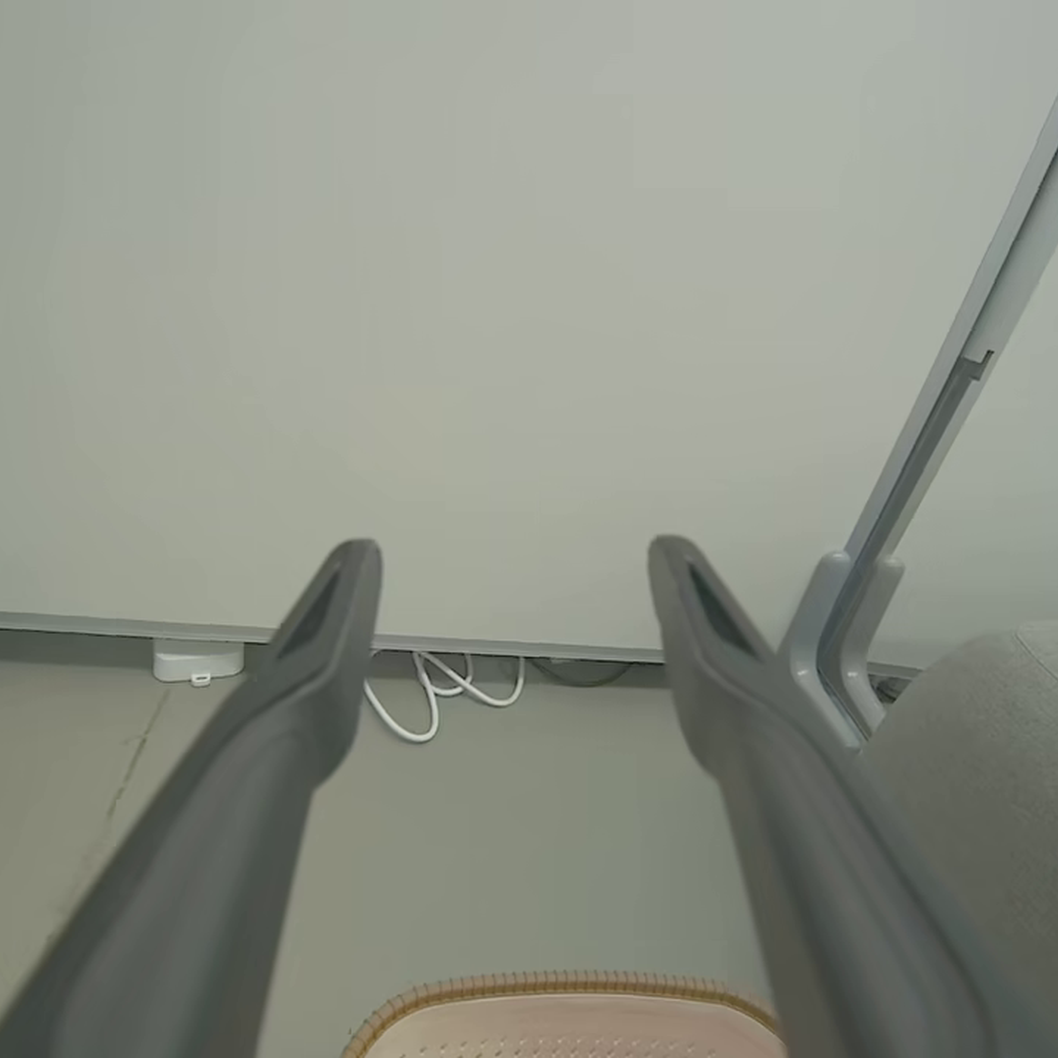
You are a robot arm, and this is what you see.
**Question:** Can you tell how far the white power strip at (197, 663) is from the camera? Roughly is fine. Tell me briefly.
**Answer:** Roughly 77cm.

